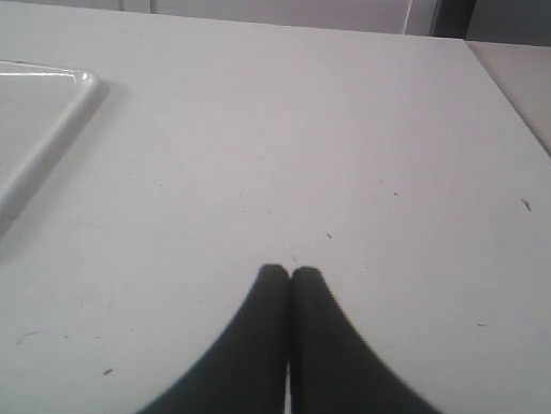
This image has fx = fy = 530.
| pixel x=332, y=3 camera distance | 112 centimetres. |
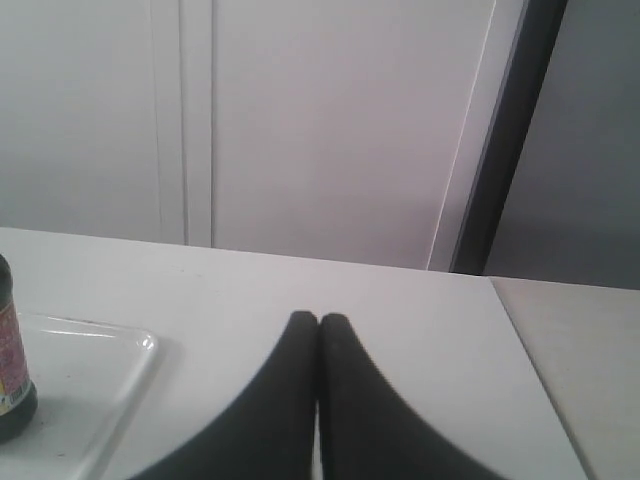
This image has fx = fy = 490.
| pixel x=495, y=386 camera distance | 55 centimetres. |
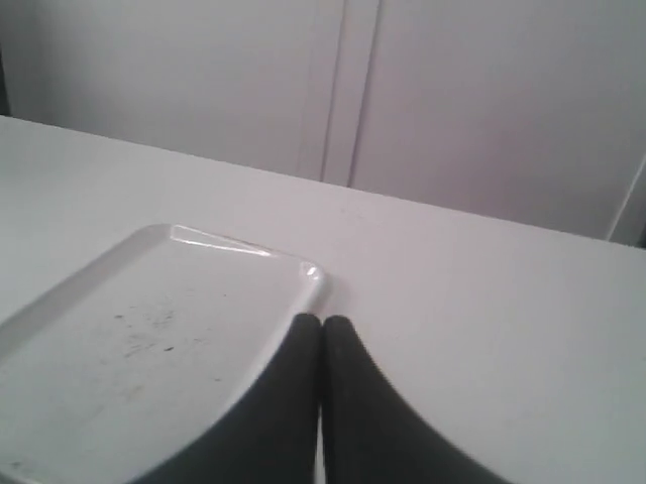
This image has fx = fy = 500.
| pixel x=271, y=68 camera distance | 109 centimetres. |
